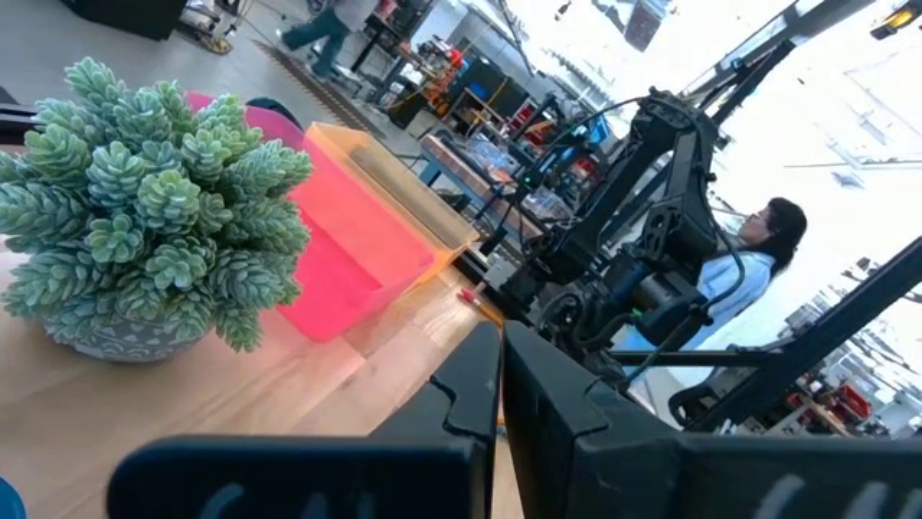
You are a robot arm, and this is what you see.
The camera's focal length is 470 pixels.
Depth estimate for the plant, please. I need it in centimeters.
I'd estimate 18.0 cm.
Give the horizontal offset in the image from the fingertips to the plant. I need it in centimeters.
13.1 cm left.
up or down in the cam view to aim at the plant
Up, in the camera frame.
